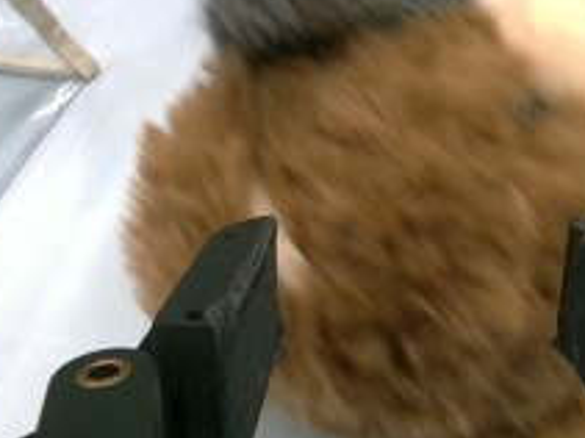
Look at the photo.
* **depth to point <356, 273>:** 9.6 cm
* **point <217, 248> distance from viewpoint:** 8.5 cm
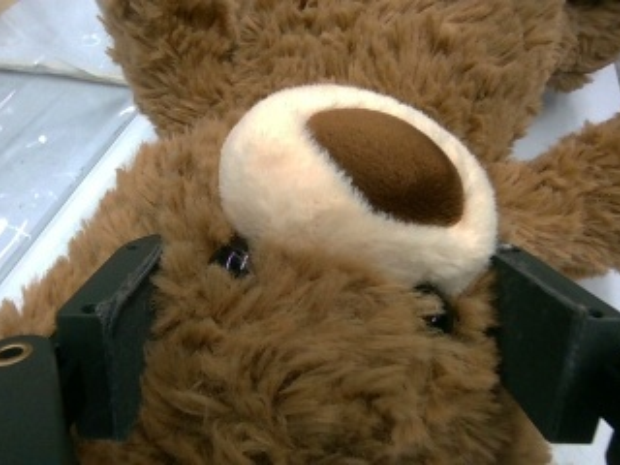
* **depth to point <250, 369>:** 7.5 cm
* **point <576, 369> distance from viewpoint:** 6.8 cm
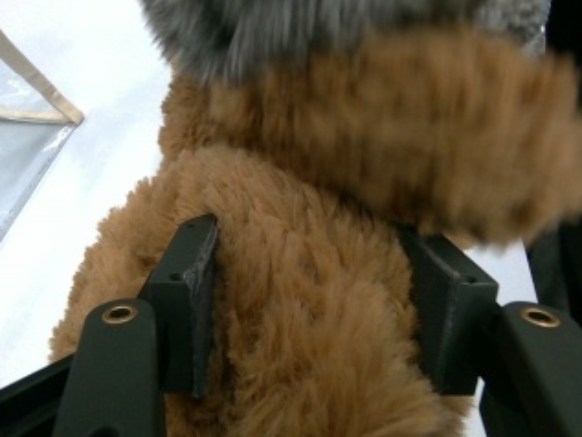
* **depth to point <145, 111>:** 28.9 cm
* **point <136, 46> distance from viewpoint:** 33.7 cm
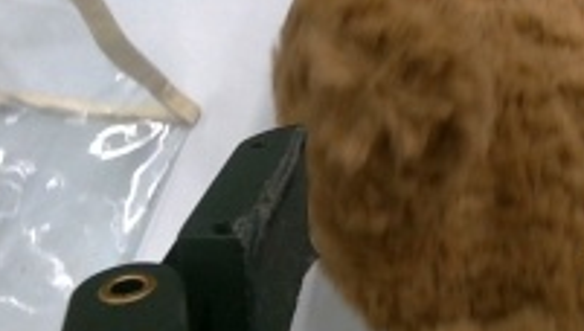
* **depth to point <42, 10>:** 40.3 cm
* **point <103, 216> distance from viewpoint:** 31.2 cm
